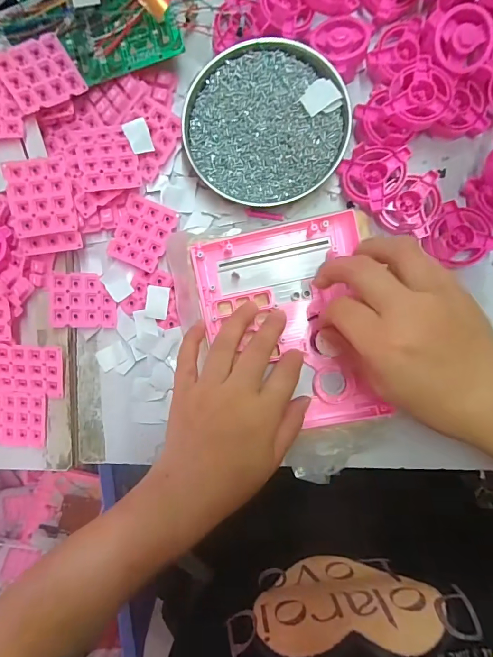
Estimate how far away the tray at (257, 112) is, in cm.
31.8
